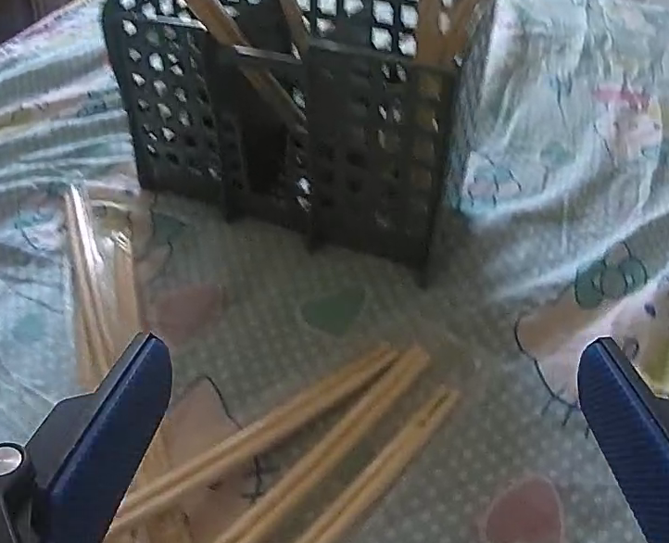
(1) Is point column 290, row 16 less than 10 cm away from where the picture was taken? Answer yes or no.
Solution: no
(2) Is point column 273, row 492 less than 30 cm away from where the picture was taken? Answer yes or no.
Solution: yes
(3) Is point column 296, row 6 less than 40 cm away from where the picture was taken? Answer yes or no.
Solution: yes
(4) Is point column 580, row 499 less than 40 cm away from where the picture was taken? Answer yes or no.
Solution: yes
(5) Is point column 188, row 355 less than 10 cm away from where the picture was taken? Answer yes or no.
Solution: no
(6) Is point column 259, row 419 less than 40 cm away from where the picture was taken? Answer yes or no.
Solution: yes
